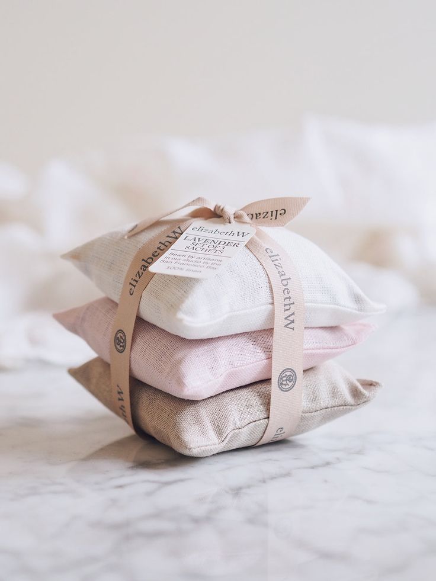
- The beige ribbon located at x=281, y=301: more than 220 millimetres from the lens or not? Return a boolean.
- true
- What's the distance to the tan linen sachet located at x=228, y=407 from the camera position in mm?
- about 465 millimetres
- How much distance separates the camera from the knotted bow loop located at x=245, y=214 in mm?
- about 488 millimetres
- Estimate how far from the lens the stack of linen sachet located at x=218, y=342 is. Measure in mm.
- about 467 millimetres
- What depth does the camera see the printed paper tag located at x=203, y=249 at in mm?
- about 460 millimetres
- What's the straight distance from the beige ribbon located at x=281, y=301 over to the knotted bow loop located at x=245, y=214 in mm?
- about 47 millimetres
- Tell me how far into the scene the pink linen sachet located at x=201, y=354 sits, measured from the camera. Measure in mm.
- about 458 millimetres
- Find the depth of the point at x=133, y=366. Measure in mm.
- about 477 millimetres
